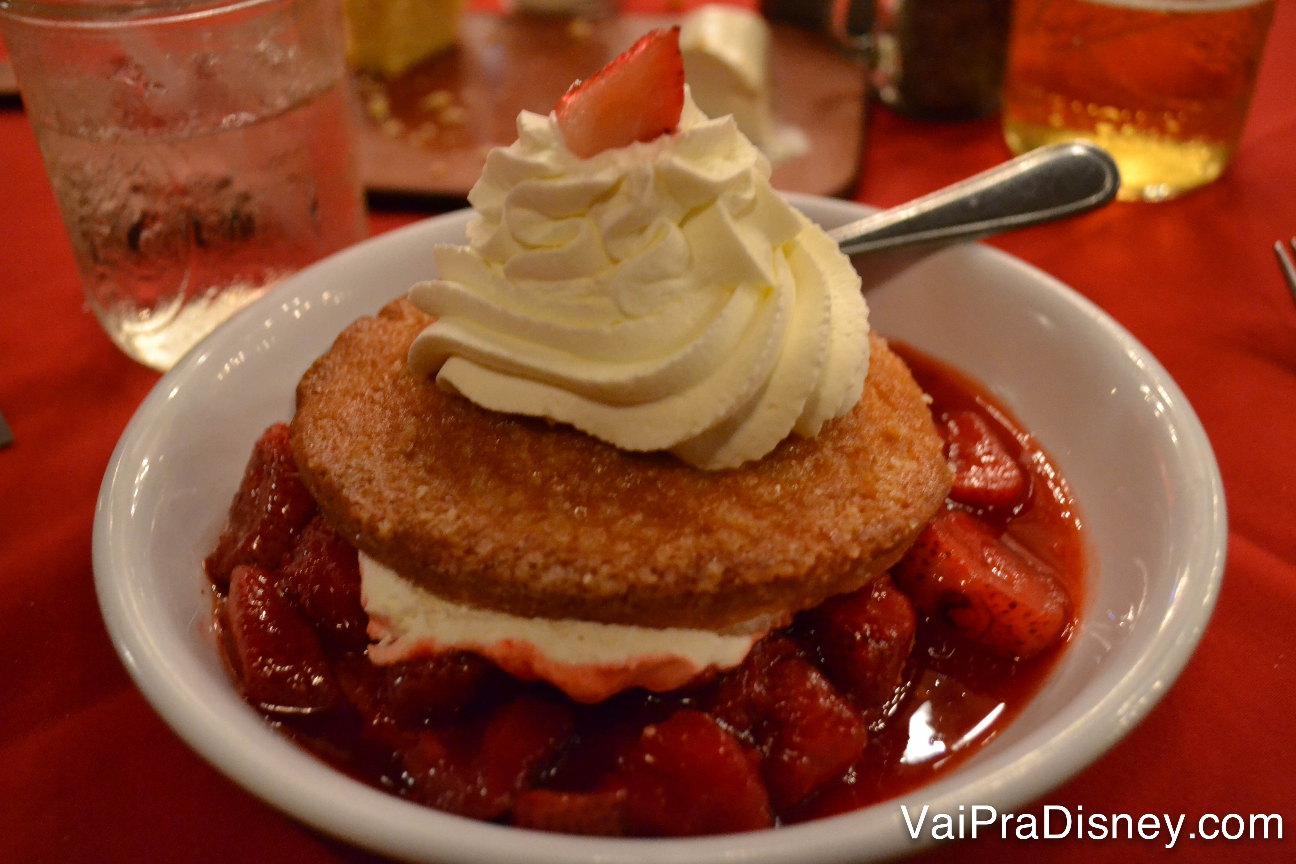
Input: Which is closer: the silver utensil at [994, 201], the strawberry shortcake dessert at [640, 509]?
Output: the strawberry shortcake dessert
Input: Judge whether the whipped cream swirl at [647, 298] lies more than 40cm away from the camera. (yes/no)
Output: no
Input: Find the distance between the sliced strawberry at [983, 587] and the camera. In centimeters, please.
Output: about 19.7cm
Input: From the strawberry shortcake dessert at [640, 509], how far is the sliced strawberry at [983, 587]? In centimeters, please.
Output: about 5.3cm
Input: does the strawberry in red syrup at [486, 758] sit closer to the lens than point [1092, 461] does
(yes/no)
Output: yes
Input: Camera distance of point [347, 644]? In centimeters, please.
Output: about 19.8cm
